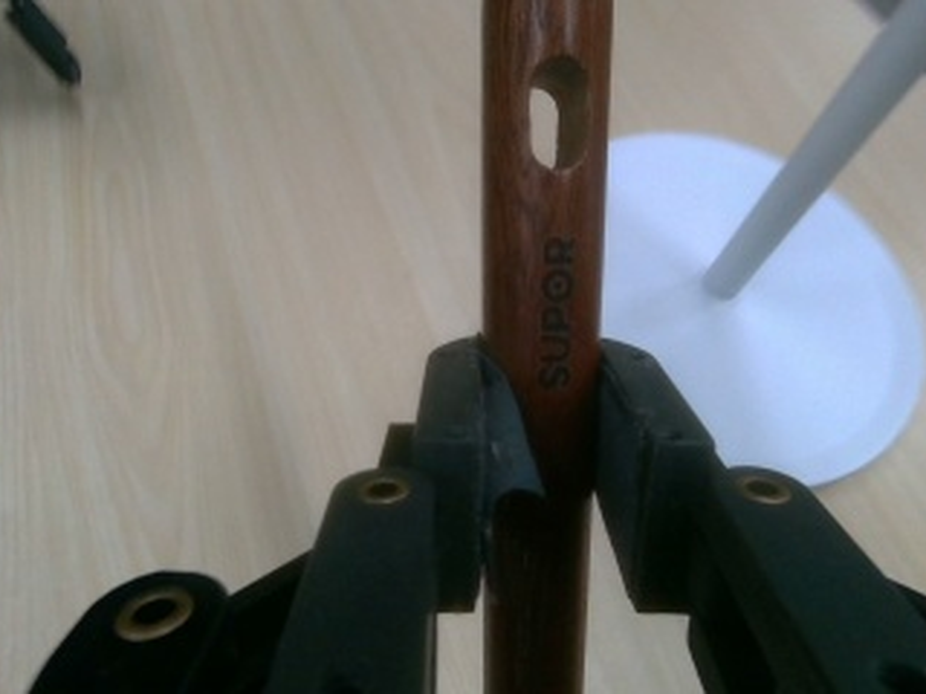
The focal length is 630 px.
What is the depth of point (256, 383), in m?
0.282
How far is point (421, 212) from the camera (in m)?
0.340
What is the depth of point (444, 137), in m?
0.370
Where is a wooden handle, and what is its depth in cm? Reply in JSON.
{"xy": [548, 36], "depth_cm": 8.1}
